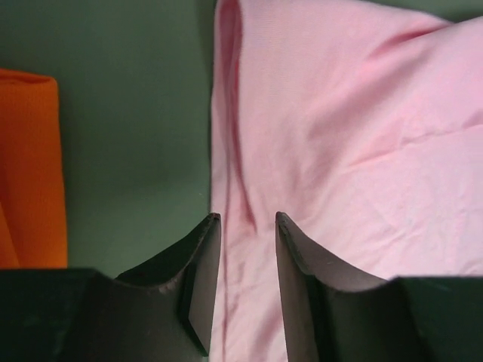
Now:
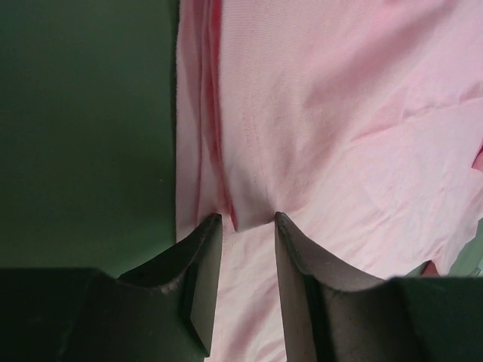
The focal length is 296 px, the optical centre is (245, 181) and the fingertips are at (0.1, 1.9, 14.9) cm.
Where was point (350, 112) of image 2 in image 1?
[344, 141]
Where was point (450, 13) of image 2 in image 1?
[426, 61]
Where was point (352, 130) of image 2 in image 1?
[348, 155]
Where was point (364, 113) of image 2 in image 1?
[356, 142]
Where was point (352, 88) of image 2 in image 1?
[345, 123]
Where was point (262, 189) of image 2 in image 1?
[275, 202]
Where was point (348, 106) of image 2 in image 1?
[342, 137]
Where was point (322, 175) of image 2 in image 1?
[323, 191]
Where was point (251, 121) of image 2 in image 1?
[264, 150]
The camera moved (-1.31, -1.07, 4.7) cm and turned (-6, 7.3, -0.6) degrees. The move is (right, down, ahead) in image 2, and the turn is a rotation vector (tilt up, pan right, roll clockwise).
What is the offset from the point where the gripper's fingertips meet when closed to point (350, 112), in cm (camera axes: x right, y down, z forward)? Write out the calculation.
Same point in image 1: (344, 141)
Lens distortion: small
With the camera's turn undone = (344, 141) rotated by (6, -7.3, 0.6) degrees = (306, 112)
Disparity in x = 306 − 350 = -44 px
Pixels from centre = 306 − 245 = 61 px
Depth = (focal length × move right − pixels from centre × move ahead) / disparity = (296 × (-1.31) − 61 × 4.7) / (-44) = (-387.76 − 286.7) / (-44) = -674.46 / (-44) = 15.3 cm
Right of the camera = (x − centre x) × depth / focal length = (350 − 245) × 15.3 / 296 = 5.4 cm
Down from the camera = (y − centre y) × depth / focal length = (112 − 181) × 15.3 / 296 = -3.6 cm
Offset = (right, down, depth) − fingertips = (5.4, -3.6, 15.3) − (0.1, 1.9, 14.9) = (5.3, -5.5, 0.4) cm
Between the fingers? no
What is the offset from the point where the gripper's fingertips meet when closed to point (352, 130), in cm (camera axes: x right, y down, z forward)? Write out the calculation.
Same point in image 1: (348, 155)
Lens distortion: small
With the camera's turn undone = (348, 155) rotated by (6, -7.3, 0.6) degrees = (309, 126)
Disparity in x = 309 − 352 = -43 px
Pixels from centre = 309 − 245 = 64 px
Depth = (focal length × move right − pixels from centre × move ahead) / disparity = (296 × (-1.31) − 64 × 4.7) / (-43) = (-387.76 − 300.8) / (-43) = -688.56 / (-43) = 16.0 cm
Right of the camera = (x − centre x) × depth / focal length = (352 − 245) × 16.0 / 296 = 5.8 cm
Down from the camera = (y − centre y) × depth / focal length = (130 − 181) × 16.0 / 296 = -2.8 cm
Offset = (right, down, depth) − fingertips = (5.8, -2.8, 16.0) − (0.1, 1.9, 14.9) = (5.7, -4.7, 1.1) cm
Between the fingers? no
